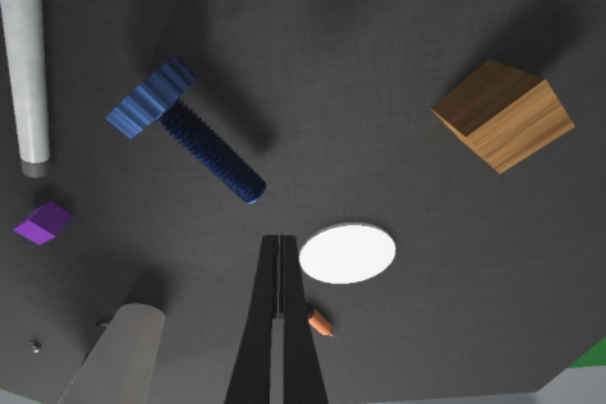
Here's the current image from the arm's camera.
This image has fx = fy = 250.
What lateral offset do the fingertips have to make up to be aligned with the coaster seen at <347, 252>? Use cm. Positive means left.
-6.3
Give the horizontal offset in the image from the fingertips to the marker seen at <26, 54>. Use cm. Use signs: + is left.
13.0
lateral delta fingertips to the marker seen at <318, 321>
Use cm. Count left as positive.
-4.4
